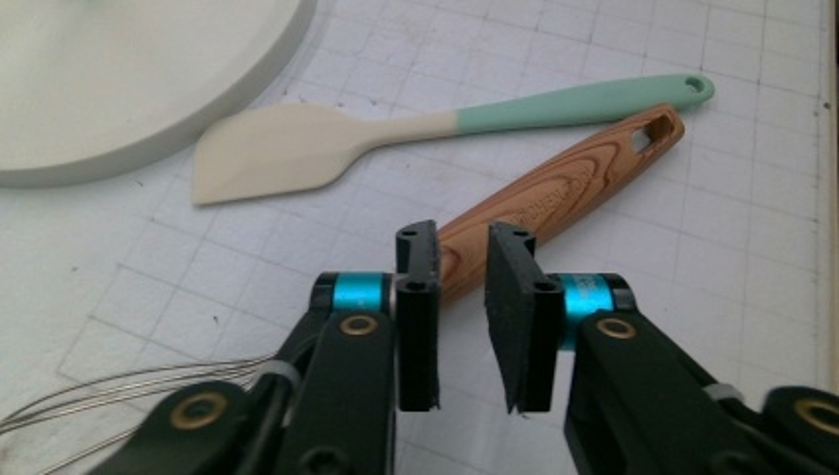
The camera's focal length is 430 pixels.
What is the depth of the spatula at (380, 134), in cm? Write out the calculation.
True size ~ 20.7 cm
Opposite edges: (195, 161), (712, 87)
Apparent size = sqrt((712 - 195)**2 + (161 - 87)**2) = 522 px
Distance = focal length * true size / apparent size = 430 * 20.7 / 522 = 17.1 cm
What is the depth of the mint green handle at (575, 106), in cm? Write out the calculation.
True size ~ 10.3 cm
Opposite edges: (459, 124), (713, 85)
Apparent size = sqrt((713 - 459)**2 + (124 - 85)**2) = 257 px
Distance = focal length * true size / apparent size = 430 * 10.3 / 257 = 17.2 cm
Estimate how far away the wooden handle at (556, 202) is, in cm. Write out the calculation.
True size ~ 2.2 cm
Opposite edges: (535, 169), (570, 224)
Apparent size = sqrt((570 - 535)**2 + (224 - 169)**2) = 65 px
Distance = focal length * true size / apparent size = 430 * 2.2 / 65 = 14.6 cm
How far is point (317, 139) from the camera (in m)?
0.17
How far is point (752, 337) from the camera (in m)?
0.14
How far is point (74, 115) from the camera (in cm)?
16.7
